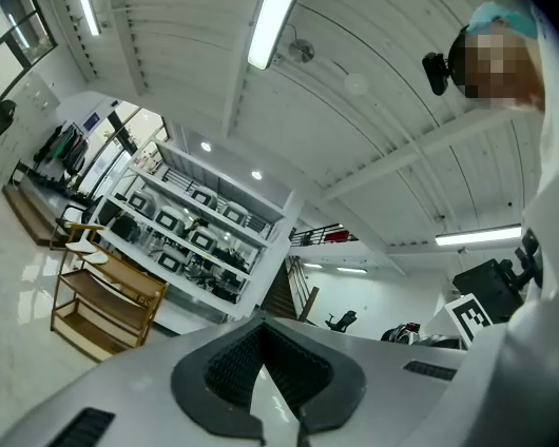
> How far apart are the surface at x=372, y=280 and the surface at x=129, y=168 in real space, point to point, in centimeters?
Best guess: 602.6 centimeters.
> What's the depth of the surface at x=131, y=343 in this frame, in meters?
0.742 meters or so.
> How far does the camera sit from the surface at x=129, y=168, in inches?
51.6 inches.
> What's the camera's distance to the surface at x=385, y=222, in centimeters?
That's 279.5 centimeters.
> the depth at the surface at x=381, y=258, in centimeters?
Approximately 402.1 centimeters.
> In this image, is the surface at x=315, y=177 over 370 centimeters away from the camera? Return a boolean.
False
